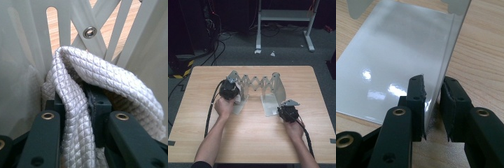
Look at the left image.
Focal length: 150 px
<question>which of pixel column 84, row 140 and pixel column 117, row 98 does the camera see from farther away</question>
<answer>The more distant is pixel column 117, row 98.</answer>
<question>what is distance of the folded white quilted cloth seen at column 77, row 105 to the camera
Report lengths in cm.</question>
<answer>That's 8.4 cm.</answer>
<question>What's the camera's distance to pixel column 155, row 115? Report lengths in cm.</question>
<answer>Approximately 9.4 cm.</answer>
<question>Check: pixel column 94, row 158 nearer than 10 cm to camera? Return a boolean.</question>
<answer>true</answer>
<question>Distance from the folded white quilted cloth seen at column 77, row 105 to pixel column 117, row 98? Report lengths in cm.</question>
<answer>I get 3.0 cm.</answer>
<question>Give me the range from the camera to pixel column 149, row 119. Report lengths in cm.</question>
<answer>It's 9.5 cm away.</answer>
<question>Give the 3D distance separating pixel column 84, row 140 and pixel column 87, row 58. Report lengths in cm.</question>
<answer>Just about 4.5 cm.</answer>
